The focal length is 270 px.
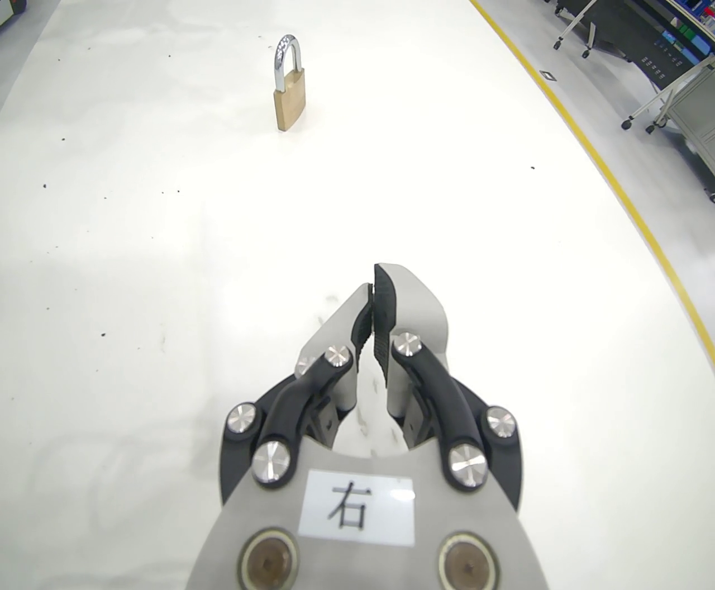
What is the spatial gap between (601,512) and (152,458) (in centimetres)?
26.8

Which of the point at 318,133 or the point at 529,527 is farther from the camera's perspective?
the point at 318,133

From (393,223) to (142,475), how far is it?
8.68 inches

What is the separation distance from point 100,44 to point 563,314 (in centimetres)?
52.8

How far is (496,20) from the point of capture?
7.655 feet

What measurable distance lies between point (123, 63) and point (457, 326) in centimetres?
40.2

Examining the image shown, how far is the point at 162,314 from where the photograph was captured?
159mm

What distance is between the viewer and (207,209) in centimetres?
19.2

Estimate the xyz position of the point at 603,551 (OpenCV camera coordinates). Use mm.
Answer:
(145, 167, 142)

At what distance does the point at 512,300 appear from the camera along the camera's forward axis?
202 mm

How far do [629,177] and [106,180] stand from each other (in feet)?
8.419

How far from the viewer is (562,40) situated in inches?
97.41

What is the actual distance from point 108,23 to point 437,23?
0.423 metres

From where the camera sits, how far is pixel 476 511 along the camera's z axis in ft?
0.165

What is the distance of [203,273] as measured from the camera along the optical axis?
17.2 cm

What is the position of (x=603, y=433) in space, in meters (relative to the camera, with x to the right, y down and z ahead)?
(0.163, 0.105, 0.172)

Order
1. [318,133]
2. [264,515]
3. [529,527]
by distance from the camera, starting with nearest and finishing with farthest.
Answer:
1. [264,515]
2. [529,527]
3. [318,133]

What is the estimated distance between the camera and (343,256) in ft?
0.631

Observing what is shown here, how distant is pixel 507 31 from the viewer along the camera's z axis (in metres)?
2.283

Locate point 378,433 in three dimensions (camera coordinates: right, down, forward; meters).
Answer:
(0.008, 0.088, 0.150)

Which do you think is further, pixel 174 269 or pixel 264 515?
pixel 174 269

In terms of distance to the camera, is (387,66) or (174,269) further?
(387,66)

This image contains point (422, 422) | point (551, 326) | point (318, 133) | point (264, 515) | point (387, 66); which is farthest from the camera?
point (387, 66)
